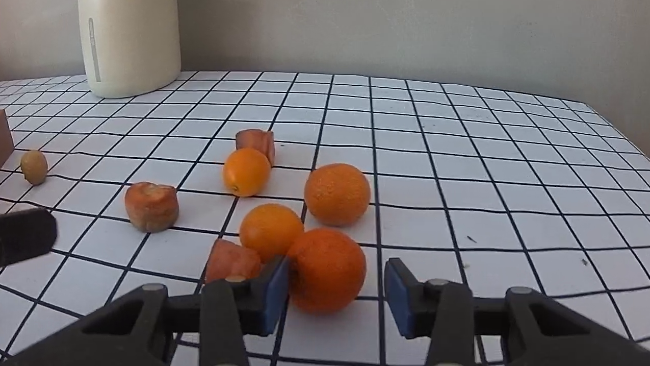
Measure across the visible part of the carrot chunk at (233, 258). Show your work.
Physical size ≈ 2.3 cm
Edge pixels: (207, 261), (259, 256)
Size in pixels = √((259 - 207)² + (261 - 256)²) = 52 px
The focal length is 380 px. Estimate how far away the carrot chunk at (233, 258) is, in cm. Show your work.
Distance from the camera = focal length × physical size / size in pixels = 380 × 2.3 / 52 = 16.8 cm
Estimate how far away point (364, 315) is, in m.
0.178
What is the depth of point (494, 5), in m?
0.460
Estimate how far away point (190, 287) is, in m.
0.186
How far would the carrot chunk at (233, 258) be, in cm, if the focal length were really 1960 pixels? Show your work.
Distance from the camera = focal length × physical size / size in pixels = 1960 × 2.3 / 52 = 86.7 cm
